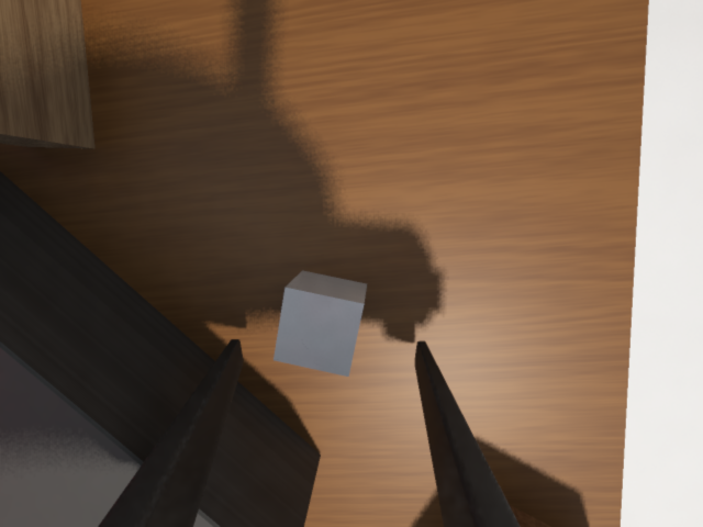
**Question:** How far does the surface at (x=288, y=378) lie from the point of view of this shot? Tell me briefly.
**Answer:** The depth is 17.0 cm.

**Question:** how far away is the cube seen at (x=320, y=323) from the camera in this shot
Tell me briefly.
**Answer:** 13.2 cm, roughly.

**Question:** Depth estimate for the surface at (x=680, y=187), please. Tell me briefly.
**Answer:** Somewhere near 14.3 cm.

